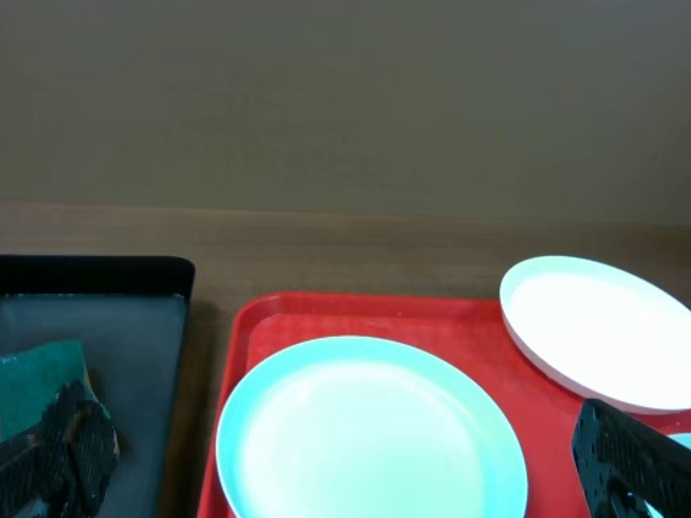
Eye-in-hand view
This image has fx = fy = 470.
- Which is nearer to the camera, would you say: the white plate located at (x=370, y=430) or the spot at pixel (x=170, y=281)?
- the white plate located at (x=370, y=430)
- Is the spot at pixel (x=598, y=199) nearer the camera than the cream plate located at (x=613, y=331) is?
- no
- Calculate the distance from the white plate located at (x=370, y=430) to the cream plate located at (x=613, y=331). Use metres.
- 0.268 m
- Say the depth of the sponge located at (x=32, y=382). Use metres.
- 0.278 m
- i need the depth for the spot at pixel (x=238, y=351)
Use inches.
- 13.9 in
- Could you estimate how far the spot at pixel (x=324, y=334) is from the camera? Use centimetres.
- 39.7 cm
